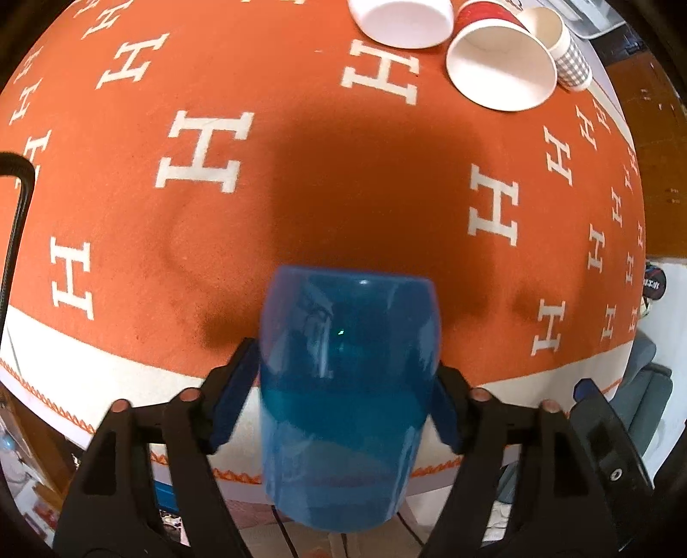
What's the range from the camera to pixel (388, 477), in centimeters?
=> 7.5 centimeters
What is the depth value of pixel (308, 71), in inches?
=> 4.8 inches
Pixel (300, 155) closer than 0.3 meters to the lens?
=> yes
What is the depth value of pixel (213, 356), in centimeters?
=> 12.3 centimeters
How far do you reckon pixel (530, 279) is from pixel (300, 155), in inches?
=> 7.0 inches
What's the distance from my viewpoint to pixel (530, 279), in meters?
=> 0.157 meters
